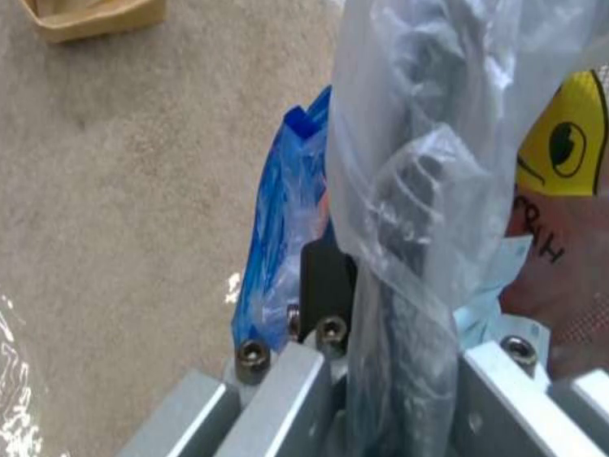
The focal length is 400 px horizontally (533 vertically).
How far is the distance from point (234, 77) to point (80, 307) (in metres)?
0.273

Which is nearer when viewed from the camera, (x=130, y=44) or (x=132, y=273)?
(x=132, y=273)

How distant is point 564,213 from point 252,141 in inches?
15.02

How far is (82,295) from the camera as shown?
40.9 centimetres

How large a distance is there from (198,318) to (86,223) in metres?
0.139

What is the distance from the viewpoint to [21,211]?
40.8 centimetres

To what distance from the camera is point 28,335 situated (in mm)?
386

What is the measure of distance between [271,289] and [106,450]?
0.327 m

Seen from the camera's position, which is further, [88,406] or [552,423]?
[88,406]

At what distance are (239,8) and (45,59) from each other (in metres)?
0.236

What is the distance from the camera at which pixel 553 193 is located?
0.610 feet

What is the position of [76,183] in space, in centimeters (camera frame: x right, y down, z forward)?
(-24.3, -3.6, 43.1)

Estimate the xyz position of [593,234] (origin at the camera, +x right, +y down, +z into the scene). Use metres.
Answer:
(0.136, 0.002, 0.181)

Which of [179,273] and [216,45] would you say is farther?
[216,45]

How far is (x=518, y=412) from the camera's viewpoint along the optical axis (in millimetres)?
69

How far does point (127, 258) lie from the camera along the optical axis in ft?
1.413

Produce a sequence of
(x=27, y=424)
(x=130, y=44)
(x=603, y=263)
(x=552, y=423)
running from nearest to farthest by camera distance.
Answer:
(x=552, y=423)
(x=603, y=263)
(x=27, y=424)
(x=130, y=44)

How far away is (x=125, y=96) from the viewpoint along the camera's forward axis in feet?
1.541

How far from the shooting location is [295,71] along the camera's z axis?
0.553 meters

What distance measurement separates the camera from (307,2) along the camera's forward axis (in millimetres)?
584

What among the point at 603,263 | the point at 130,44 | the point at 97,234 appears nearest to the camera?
the point at 603,263

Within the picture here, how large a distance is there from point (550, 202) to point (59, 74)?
19.12 inches

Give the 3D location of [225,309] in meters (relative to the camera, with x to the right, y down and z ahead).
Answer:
(-0.088, 0.068, 0.451)
